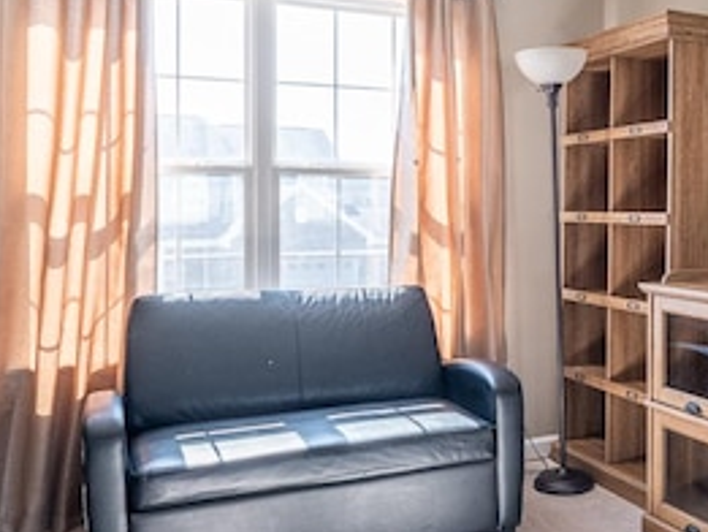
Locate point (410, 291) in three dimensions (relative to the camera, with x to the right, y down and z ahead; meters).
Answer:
(0.26, 0.11, 3.88)

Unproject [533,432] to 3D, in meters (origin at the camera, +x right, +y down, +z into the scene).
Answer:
(0.90, 0.83, 4.42)

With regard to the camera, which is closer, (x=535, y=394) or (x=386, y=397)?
(x=386, y=397)

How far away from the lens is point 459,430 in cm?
323

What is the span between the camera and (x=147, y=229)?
3767 millimetres

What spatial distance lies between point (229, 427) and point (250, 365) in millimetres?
308

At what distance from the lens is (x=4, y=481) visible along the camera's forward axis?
3.69 meters

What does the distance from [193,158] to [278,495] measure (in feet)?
5.18

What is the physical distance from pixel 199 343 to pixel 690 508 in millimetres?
1924

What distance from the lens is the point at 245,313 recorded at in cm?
369

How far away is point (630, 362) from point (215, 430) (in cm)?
177

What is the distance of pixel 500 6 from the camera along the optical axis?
419cm

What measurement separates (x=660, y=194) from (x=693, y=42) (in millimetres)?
730

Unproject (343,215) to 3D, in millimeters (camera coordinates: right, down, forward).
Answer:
(-32, -236, 4156)

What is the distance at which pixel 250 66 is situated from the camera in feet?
13.1

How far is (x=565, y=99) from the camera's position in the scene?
166 inches

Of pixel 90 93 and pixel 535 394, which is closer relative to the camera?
pixel 90 93

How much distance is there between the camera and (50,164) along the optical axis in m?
3.66

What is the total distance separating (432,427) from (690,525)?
978 mm

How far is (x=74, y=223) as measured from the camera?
3.68m
